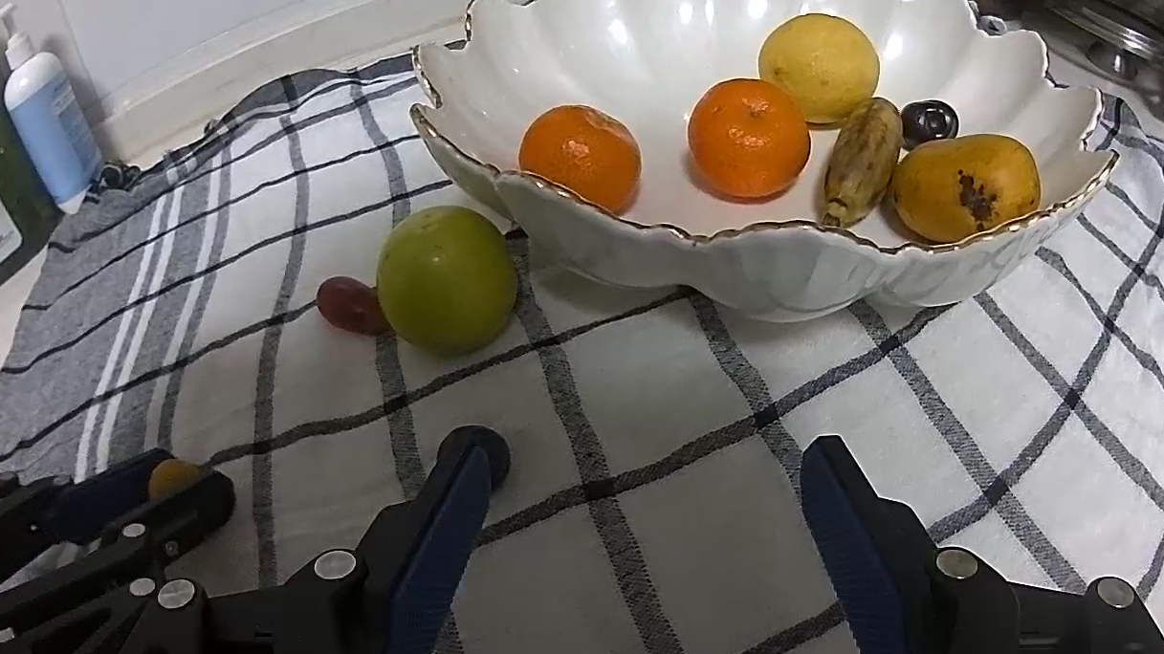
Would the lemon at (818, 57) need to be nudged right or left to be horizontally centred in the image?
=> Left
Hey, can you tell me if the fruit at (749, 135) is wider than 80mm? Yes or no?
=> No
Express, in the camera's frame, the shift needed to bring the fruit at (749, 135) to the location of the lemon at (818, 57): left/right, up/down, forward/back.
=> Right by 39mm, up by 46mm, forward by 31mm
